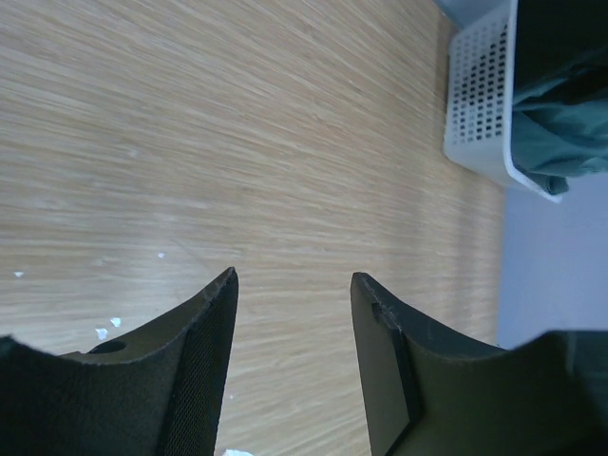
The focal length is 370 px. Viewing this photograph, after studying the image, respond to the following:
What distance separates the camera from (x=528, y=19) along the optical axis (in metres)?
0.50

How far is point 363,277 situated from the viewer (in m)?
0.13

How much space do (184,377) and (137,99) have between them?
0.731 ft

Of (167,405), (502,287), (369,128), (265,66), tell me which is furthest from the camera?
(502,287)

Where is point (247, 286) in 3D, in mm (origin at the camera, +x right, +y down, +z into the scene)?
(-48, 48, 315)

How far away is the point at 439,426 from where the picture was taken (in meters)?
0.06

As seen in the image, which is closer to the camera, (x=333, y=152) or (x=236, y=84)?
(x=236, y=84)

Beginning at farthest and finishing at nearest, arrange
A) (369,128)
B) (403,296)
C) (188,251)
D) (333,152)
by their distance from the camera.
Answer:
1. (403,296)
2. (369,128)
3. (333,152)
4. (188,251)

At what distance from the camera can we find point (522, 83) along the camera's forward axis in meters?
0.50

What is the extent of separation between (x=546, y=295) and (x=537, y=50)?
0.49m

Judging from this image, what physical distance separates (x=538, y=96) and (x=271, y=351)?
0.52 m

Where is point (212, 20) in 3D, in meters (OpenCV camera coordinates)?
(-0.071, -0.161, 0.285)

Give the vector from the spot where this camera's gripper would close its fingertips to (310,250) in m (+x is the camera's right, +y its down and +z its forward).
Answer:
(0.008, 0.002, 0.219)

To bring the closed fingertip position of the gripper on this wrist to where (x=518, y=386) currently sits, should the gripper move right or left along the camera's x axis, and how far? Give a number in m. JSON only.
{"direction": "right", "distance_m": 0.028}

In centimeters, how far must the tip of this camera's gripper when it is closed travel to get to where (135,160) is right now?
16.0

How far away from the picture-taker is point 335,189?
393 millimetres

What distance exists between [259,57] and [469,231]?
1.630 ft

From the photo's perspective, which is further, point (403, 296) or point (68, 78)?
point (403, 296)

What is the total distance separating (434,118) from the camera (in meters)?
0.55

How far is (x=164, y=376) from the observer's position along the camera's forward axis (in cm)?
6.6

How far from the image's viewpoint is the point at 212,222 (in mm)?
289

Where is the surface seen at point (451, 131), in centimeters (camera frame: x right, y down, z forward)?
(22.0, -14.7, 55.5)

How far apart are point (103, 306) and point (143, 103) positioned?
0.447 ft

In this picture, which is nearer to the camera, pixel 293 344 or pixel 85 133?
pixel 85 133

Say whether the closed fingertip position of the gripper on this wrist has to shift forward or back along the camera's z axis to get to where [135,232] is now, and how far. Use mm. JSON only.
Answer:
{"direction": "forward", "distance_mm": 99}

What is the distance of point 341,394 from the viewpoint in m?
0.41

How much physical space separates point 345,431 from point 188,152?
34.4 centimetres
